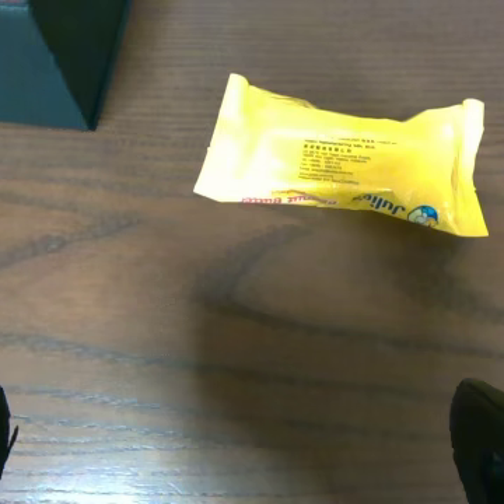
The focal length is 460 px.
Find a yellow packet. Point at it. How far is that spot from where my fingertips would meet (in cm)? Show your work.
Where the fingertips would meet: pixel (221, 417), depth ≈ 9.5 cm
Yellow packet: pixel (297, 154), depth ≈ 20.3 cm
Forward = object depth - fingertip depth = 20.3 - 9.5 = 10.8 cm
Right of the fingertips ≈ 3.4 cm
Down from the fingertips ≈ -7.7 cm
Total distance = √(forward² + right² + down²) = √(10.8² + 3.4² + (-7.7)²) = 13.7 cm
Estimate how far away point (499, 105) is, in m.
0.235
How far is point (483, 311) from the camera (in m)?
0.200
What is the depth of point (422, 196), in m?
0.194
